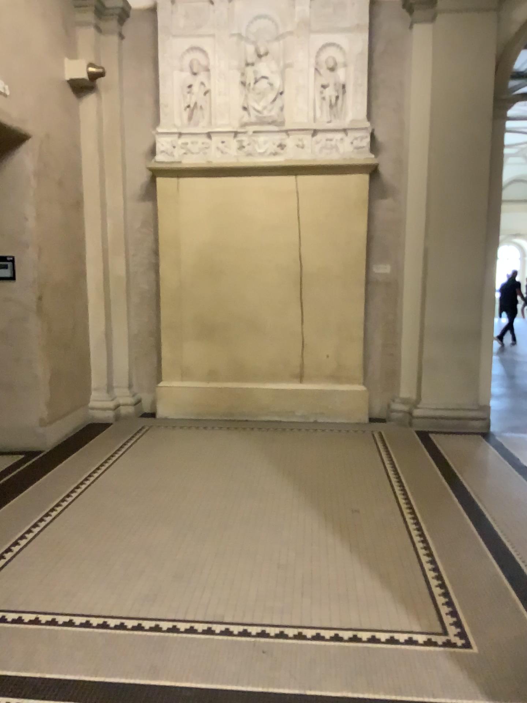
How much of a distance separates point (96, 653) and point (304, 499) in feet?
6.16

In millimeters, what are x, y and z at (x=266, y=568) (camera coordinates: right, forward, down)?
(21, 3072, 1195)

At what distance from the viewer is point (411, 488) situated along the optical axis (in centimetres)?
414

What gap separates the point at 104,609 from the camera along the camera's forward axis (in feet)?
8.84

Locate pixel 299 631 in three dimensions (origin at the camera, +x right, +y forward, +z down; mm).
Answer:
(162, 2541, 1267)

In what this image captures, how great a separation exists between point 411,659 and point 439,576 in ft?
2.22

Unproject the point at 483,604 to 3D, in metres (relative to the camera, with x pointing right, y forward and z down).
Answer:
(1.05, 2.74, 1.23)

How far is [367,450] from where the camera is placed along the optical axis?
5.00 metres

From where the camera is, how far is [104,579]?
2949mm

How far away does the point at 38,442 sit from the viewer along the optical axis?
4969mm

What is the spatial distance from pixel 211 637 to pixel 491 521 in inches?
79.0

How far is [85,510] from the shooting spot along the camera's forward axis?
12.4ft

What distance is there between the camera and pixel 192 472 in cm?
451

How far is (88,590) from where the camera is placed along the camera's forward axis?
112 inches

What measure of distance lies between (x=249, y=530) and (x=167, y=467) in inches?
51.1

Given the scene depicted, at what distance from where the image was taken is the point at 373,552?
323cm
